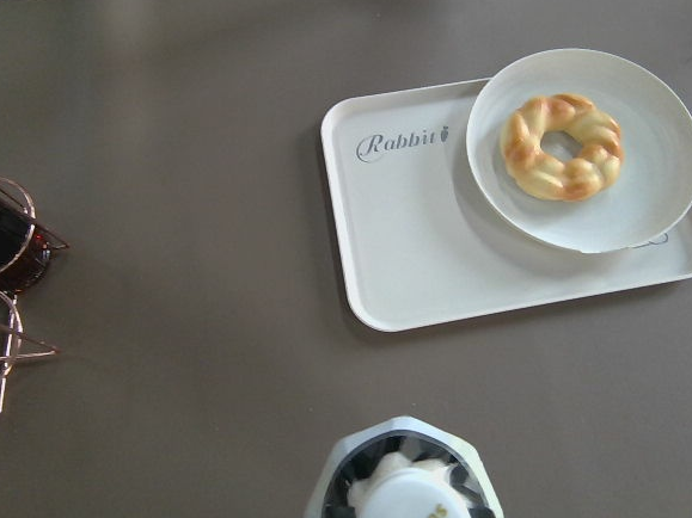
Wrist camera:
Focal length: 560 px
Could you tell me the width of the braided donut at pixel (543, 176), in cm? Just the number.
9.6

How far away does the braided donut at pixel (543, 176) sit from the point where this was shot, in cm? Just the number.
45.4

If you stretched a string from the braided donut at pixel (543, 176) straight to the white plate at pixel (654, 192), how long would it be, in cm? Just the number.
10.2

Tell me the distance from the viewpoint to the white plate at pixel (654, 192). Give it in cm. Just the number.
47.2

